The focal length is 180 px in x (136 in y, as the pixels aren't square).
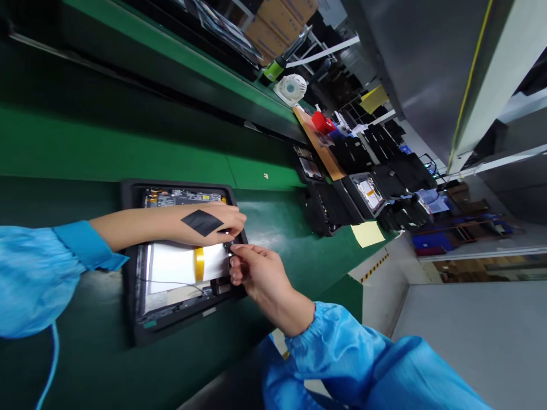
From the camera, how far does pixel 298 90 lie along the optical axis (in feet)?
2.68

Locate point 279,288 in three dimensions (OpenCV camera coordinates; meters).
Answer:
(0.010, 0.144, 0.235)

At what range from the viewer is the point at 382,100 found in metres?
0.93

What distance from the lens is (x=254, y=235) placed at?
0.38 m

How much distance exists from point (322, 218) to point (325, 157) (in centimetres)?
47.2

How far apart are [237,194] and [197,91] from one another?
113.1 cm

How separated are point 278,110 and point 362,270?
2.46 metres

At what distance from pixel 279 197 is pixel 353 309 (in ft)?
3.44

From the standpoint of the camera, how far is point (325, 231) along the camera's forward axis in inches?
19.32

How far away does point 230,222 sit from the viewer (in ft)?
0.83

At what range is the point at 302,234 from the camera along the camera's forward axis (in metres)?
0.47

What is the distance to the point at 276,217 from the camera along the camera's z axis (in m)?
0.43

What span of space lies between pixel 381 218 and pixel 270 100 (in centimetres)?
95.4

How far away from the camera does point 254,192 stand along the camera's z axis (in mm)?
428

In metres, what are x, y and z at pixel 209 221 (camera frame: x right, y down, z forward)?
(-0.077, 0.026, 0.228)

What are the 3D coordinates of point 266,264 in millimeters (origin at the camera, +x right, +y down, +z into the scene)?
(-9, 110, 253)

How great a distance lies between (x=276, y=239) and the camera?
0.40m

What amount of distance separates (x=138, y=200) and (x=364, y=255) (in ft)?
2.31
